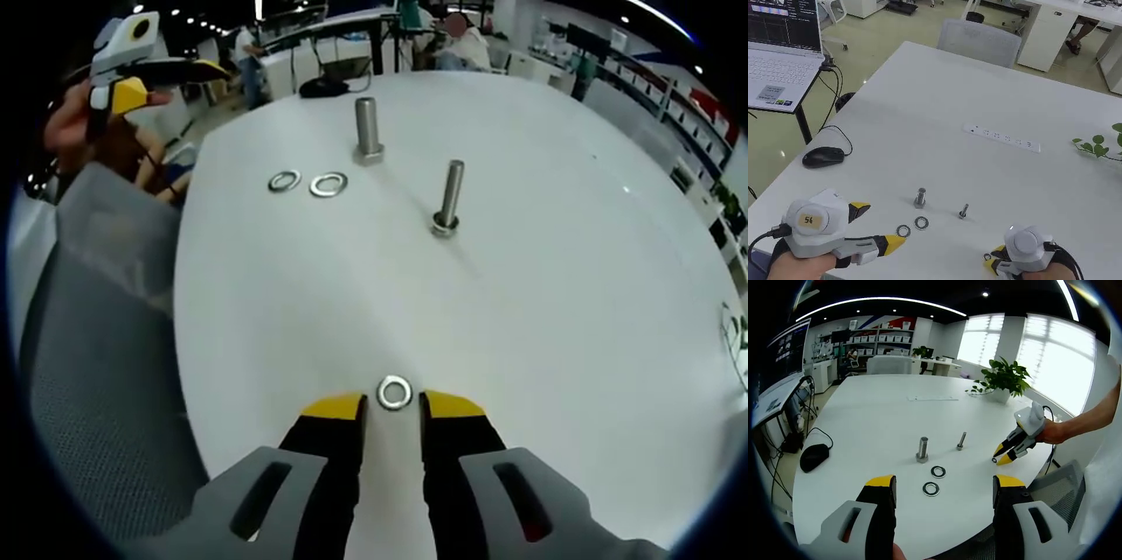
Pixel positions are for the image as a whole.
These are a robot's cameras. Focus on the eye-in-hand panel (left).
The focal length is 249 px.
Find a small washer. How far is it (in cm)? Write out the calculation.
Location: (394, 394)
Opposite edges: (376, 392), (412, 392)
Size in pixels = 412 − 376 = 36 px
Actual size ≈ 1.9 cm
Depth = focal length × actual size ÷ size in pixels = 249 × 1.9 ÷ 36 = 13.1 cm
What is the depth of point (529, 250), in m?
0.168
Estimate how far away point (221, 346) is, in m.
0.142
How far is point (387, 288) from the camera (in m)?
0.158
